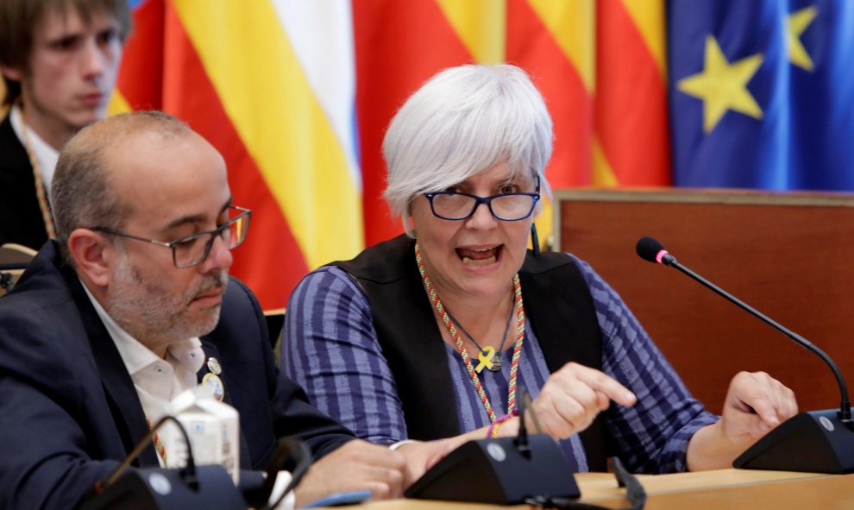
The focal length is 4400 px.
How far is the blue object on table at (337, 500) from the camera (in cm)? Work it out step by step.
Opposite edges: (302, 506), (370, 499)
True size across the view ≈ 6.7 cm
Size in the image = √((370 - 302)² + (506 - 499)²) = 68 px
Distance from the camera = focal length × true size / size in the image = 4400 × 6.7 / 68 = 433.5 cm
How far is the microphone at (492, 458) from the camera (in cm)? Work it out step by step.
Opposite edges: (405, 492), (580, 492)
True size across the view ≈ 17.2 cm
Size in the image = 580 - 405 = 175 px
Distance from the camera = focal length × true size / size in the image = 4400 × 17.2 / 175 = 432.5 cm
